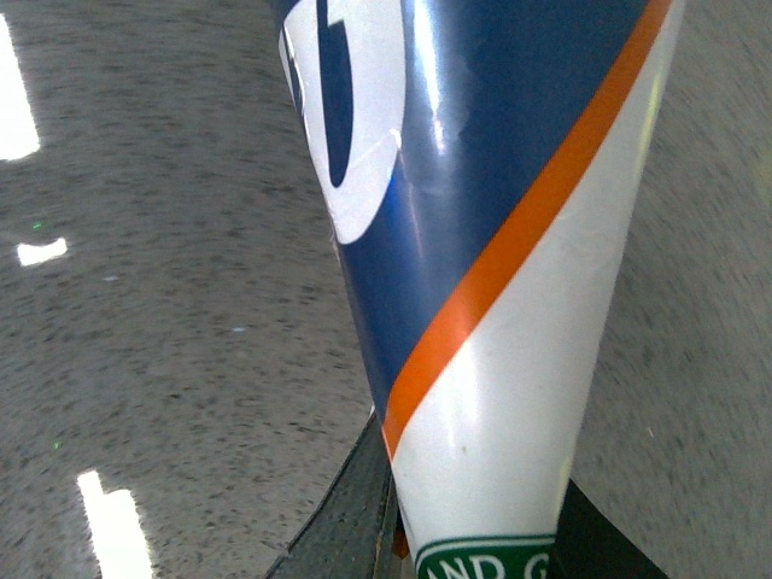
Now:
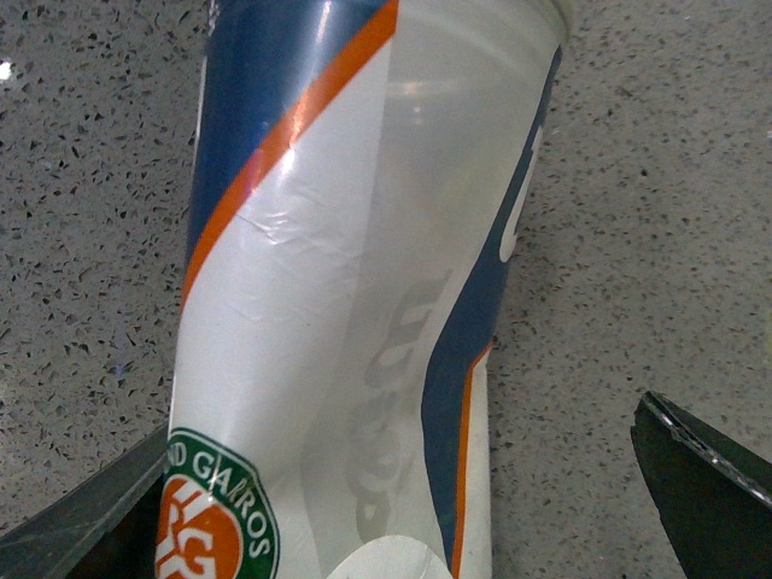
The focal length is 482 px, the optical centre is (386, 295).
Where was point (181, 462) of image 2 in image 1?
on the gripper
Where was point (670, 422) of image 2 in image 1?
on the gripper
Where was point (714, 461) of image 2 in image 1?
on the gripper
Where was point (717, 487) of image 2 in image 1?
on the gripper
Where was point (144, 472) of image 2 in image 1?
on the gripper
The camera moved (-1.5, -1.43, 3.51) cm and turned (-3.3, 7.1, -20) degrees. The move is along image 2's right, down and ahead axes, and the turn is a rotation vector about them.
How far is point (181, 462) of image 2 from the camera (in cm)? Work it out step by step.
In image 1: it moves with the camera, so can't triangulate
Depth ≈ 6.4 cm
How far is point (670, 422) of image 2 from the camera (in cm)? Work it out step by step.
In image 1: it moves with the camera, so can't triangulate
Depth ≈ 8.8 cm
